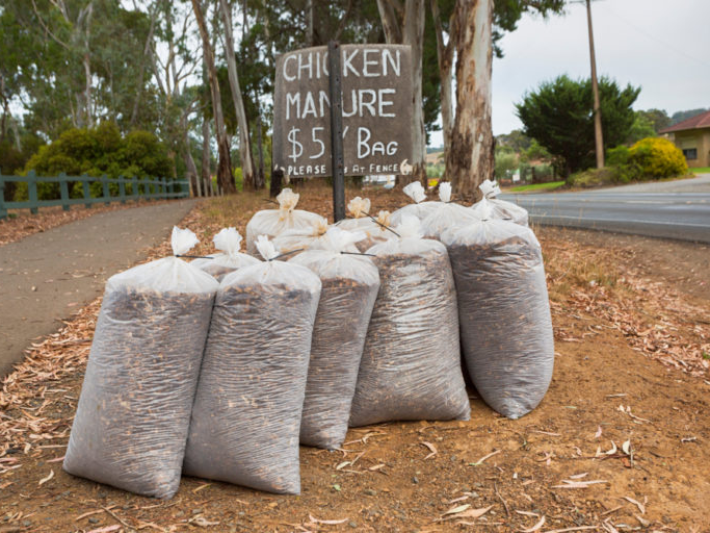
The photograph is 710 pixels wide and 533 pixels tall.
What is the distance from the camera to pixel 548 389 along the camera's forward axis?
3.04 metres

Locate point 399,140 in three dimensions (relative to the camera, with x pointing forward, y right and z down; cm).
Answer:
(404, 31, -88)

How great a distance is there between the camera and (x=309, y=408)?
8.14ft

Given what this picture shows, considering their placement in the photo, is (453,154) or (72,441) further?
(453,154)

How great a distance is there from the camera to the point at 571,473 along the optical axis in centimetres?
233

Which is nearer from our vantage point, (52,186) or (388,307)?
(388,307)

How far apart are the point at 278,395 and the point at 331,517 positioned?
1.55ft

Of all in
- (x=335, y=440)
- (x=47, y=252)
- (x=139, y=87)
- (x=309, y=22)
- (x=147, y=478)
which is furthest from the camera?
(x=139, y=87)

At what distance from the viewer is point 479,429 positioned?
2.71 meters

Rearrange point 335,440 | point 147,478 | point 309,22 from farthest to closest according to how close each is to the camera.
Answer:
point 309,22 > point 335,440 > point 147,478

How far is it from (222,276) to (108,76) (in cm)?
3342

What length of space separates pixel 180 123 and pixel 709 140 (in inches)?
1337

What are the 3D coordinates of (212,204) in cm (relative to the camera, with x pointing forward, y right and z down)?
(1340, -325, -141)

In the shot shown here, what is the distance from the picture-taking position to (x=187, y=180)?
32642 mm

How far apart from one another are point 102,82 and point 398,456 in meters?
34.7

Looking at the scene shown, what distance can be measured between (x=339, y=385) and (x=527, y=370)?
956mm

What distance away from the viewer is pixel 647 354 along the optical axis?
3.70 metres

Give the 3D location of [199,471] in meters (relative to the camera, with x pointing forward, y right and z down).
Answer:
(2.25, -0.60, 0.78)

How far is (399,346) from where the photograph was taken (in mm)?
2625

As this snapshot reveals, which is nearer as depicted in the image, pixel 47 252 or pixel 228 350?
pixel 228 350

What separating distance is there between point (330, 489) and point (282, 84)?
110 inches

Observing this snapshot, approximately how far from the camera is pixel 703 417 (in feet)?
9.14

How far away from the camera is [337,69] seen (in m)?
3.83
